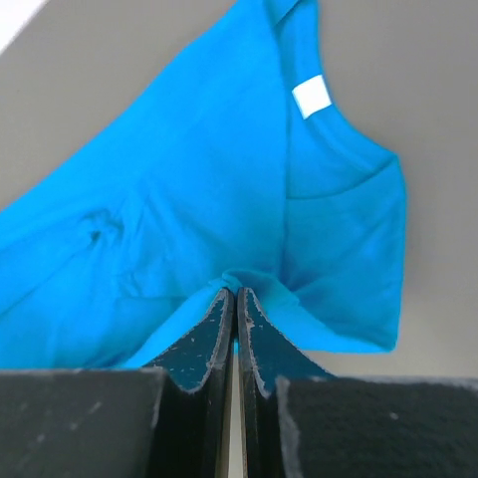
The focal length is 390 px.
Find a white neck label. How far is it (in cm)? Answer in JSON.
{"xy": [311, 95], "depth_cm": 30.5}
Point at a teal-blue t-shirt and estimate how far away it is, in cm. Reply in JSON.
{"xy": [231, 179], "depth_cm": 33.1}
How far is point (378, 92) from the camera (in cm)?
29.4
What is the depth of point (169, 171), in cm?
35.0
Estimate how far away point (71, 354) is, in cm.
40.0
